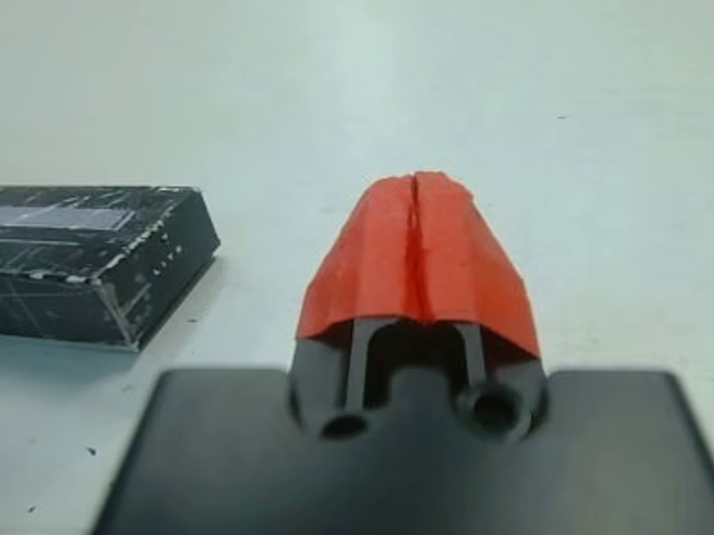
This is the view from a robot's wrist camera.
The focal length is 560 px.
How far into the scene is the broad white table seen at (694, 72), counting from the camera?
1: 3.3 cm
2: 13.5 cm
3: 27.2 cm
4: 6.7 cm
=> 3
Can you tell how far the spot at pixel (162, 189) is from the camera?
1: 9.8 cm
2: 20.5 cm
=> 2
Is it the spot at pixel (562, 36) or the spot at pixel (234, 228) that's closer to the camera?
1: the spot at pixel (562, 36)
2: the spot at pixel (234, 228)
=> 2
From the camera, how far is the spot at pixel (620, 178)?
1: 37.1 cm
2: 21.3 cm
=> 2
